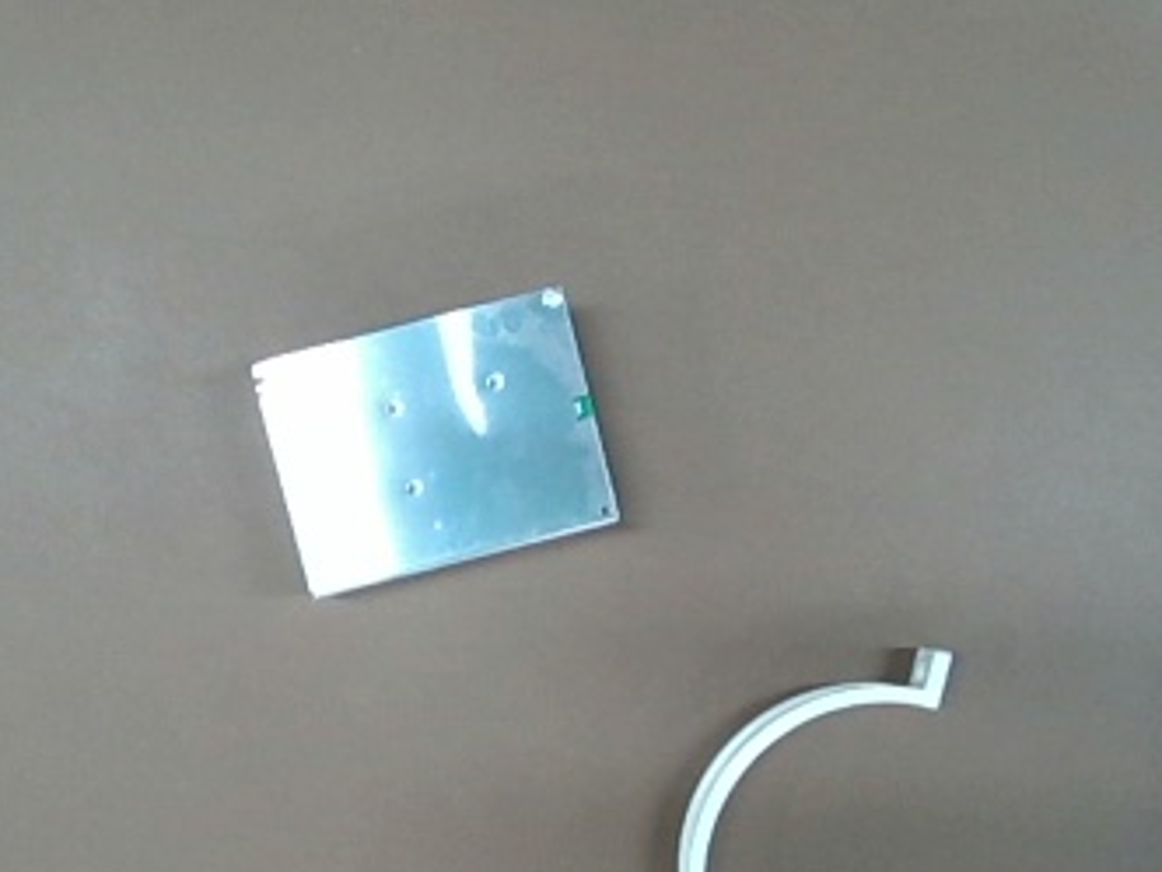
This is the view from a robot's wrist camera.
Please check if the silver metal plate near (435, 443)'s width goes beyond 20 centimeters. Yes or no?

no

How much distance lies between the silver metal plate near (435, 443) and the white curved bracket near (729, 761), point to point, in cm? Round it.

18 centimeters

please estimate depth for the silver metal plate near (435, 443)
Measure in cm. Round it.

55 centimeters

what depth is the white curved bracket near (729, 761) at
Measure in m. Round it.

0.58 meters

